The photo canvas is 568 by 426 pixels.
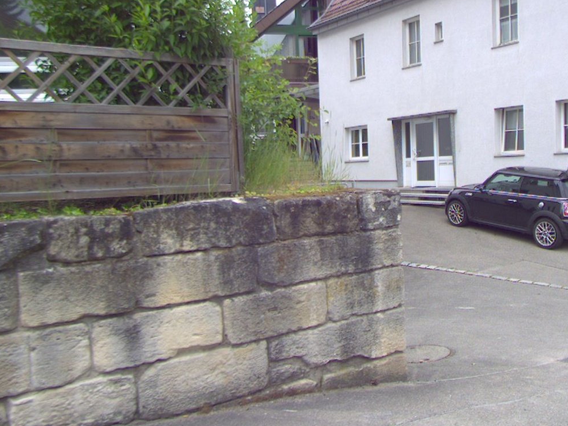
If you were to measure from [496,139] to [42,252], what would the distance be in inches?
531

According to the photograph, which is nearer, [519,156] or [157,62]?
[157,62]

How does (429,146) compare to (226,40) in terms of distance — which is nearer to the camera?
(226,40)

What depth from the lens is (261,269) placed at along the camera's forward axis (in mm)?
3566

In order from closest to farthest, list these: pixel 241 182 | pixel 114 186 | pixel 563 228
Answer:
1. pixel 114 186
2. pixel 241 182
3. pixel 563 228

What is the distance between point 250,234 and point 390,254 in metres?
1.16

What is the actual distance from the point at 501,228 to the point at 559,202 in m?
1.68

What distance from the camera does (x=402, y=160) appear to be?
686 inches

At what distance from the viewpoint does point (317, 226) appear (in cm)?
376

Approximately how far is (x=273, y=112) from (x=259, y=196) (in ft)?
6.14

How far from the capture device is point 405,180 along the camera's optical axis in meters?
17.0

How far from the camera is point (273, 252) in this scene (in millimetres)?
3580

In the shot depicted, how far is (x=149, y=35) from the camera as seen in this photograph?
12.1ft

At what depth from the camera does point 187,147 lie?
381cm

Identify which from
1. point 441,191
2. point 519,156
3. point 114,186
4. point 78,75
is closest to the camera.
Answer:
point 114,186

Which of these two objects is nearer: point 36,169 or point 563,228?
point 36,169

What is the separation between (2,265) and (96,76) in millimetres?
1343

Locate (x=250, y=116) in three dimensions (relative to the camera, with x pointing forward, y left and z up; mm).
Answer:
(5634, 327, 922)

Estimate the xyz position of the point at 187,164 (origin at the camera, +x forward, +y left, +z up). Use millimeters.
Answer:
(3785, 639, 308)

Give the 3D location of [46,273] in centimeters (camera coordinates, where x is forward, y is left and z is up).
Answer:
(295, 121, -29)

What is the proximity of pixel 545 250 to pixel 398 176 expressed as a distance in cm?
749

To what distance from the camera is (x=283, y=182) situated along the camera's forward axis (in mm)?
4536

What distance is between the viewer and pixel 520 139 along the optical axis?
1346cm
